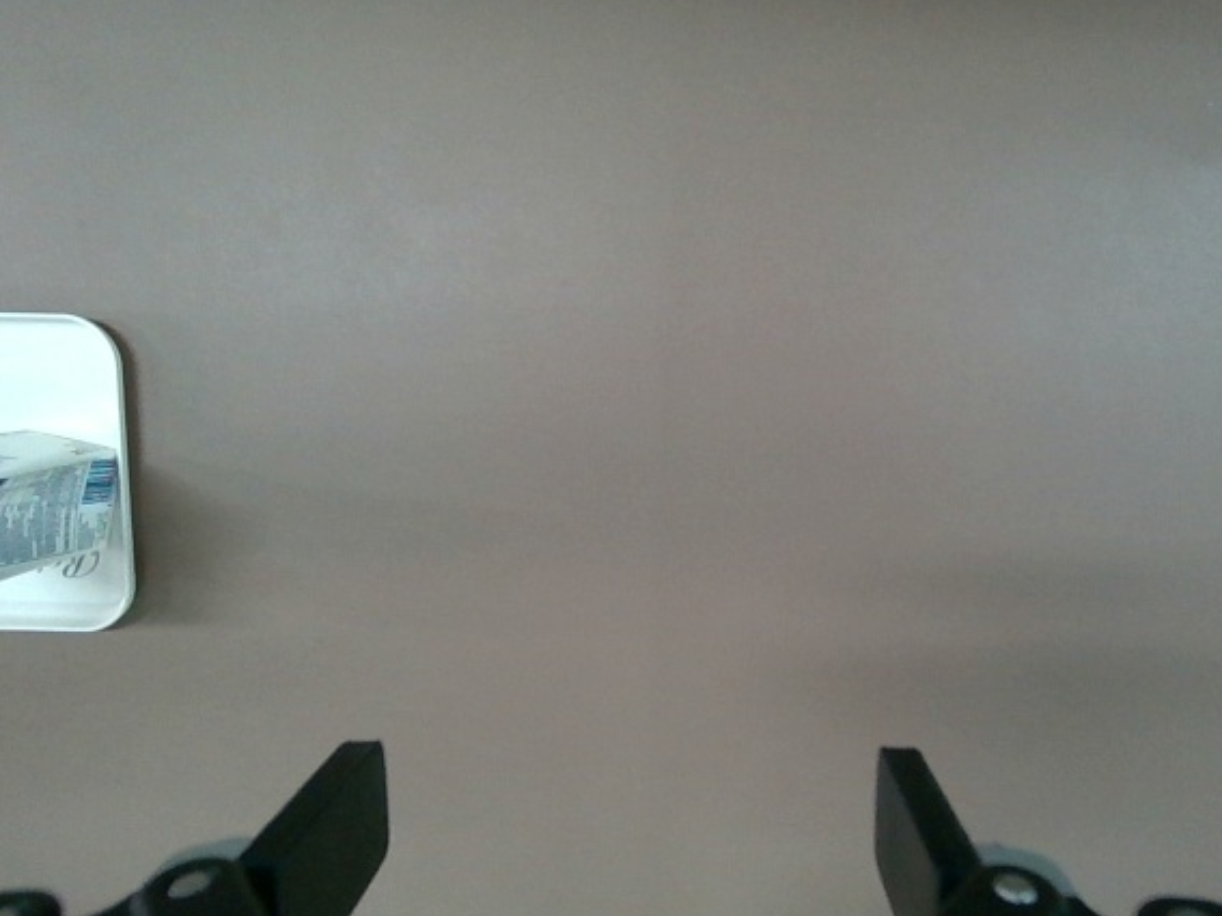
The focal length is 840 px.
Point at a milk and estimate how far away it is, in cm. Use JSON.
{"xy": [54, 505], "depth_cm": 52.9}
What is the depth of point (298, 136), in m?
0.550
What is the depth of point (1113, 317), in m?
0.559
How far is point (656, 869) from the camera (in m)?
0.613
